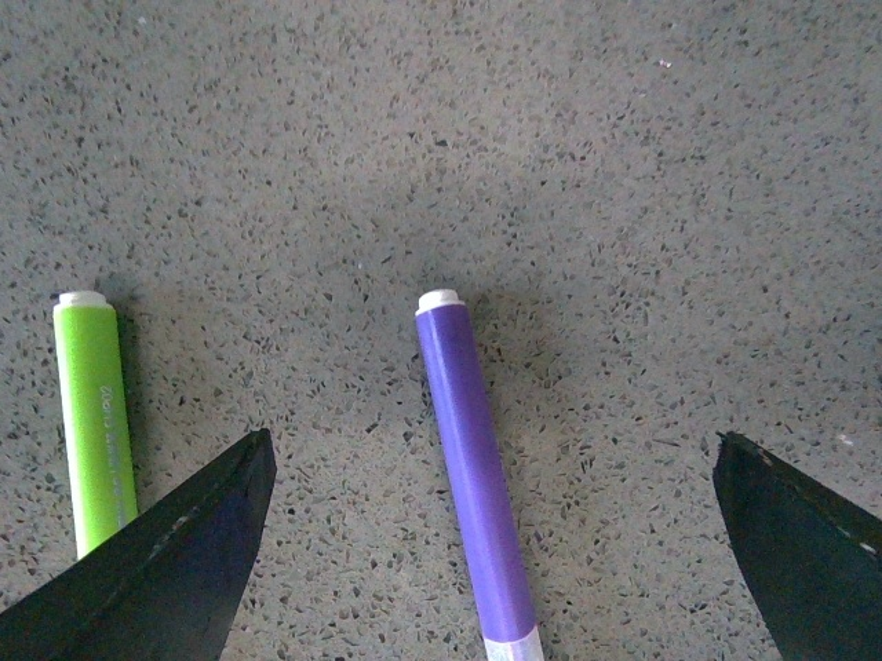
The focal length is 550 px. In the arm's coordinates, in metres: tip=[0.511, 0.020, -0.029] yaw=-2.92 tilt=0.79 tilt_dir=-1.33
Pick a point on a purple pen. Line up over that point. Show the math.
Purple pen: pixel (506, 616)
Where the gripper would land: (472, 465)
Gap right in the image ≈ 0.010 m
Gap up in the image ≈ -0.038 m
Image right, in the arm's axes = (cos(yaw), sin(yaw)) = (cos(-2.92), sin(-2.92)) = (-0.976, -0.220)
Image up, in the arm's axes = (-sin(yaw), cos(yaw)) = (0.220, -0.976)
Move = gap right * image right + gap up * image up = 0.010 * (-0.976, -0.220) + (-0.038) * (0.220, -0.976) = (-0.018, 0.035) m
New position = tip + move = (0.511, 0.020) + (-0.018, 0.035) = (0.493, 0.055) m
Distance to move = sqrt((-0.018)^2 + 0.035^2) = 0.039 m
Lined up already (within 0.02 m)? 0.039 >= 0.02, so no
